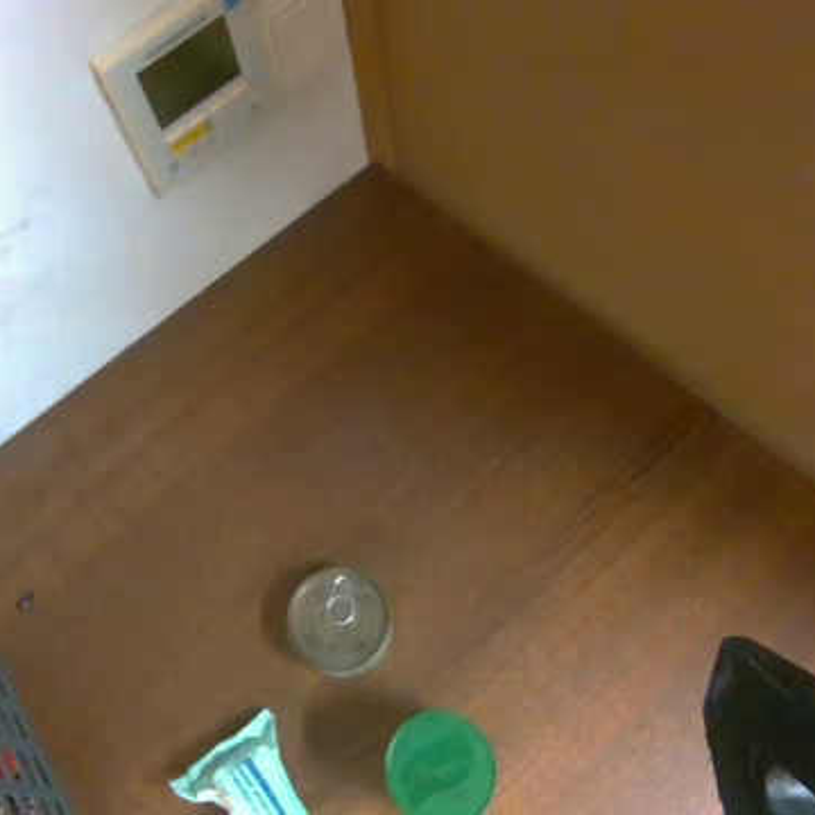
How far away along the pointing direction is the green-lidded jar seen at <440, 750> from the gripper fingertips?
24.1 centimetres ahead.
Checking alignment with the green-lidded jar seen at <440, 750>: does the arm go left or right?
The green-lidded jar seen at <440, 750>? right.
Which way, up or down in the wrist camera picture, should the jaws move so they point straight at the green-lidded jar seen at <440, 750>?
Go down.
